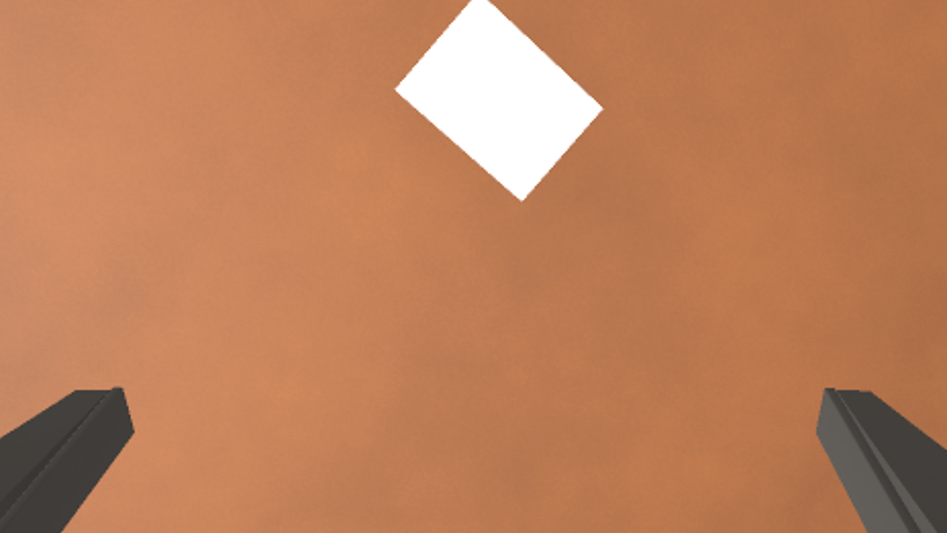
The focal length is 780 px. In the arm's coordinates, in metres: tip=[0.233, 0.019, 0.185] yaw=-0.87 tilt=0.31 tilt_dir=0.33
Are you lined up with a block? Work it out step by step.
Block: at (499, 97)
Where the gripper would land: (459, 281)
Gap right in the picture ≈ 0.008 m
Gap up in the picture ≈ 0.045 m
Picture right, in the arm's axes = (cos(yaw), sin(yaw)) = (cos(-0.87), sin(-0.87)) = (0.645, -0.764)
Picture up, in the arm's axes = (-sin(yaw), cos(yaw)) = (0.764, 0.645)
Move = gap right × picture right + gap up × picture up = 0.008 × (0.645, -0.764) + 0.045 × (0.764, 0.645) = (0.040, 0.023) m
New position = tip + move = (0.233, 0.019) + (0.040, 0.023) = (0.273, 0.042) m
Distance to move = √(0.040² + 0.023²) = 0.046 m
Lined up (within 0.02 m)? 0.046 ≥ 0.02, so no
